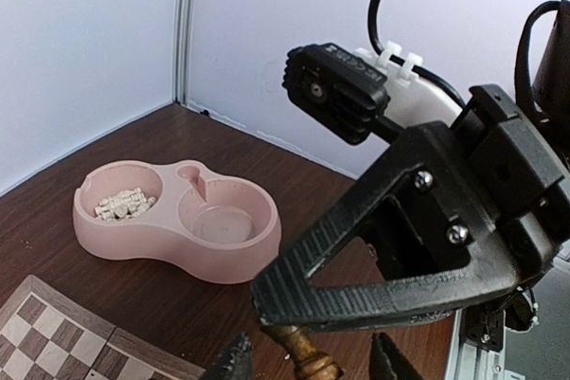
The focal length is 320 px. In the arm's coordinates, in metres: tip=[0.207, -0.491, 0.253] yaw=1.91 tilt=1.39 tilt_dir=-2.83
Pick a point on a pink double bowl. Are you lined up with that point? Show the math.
Pink double bowl: pixel (187, 263)
Where the gripper would land, going straight down: (312, 348)
Error right in the image ~ -0.116 m
Error up in the image ~ 0.195 m
Image right, in the arm's axes = (cos(yaw), sin(yaw)) = (cos(1.91), sin(1.91)) = (-0.333, 0.943)
Image up, in the arm's axes = (-sin(yaw), cos(yaw)) = (-0.943, -0.333)
Move = error right * image right + error up * image up = -0.116 * (-0.333, 0.943) + 0.195 * (-0.943, -0.333) = (-0.145, -0.174) m
Target = tip + move = (0.207, -0.491) + (-0.145, -0.174) = (0.062, -0.665) m
Distance to move = sqrt((-0.145)**2 + (-0.174)**2) = 0.226 m
Lined up (within 0.02 m)? 0.226 >= 0.02, so no
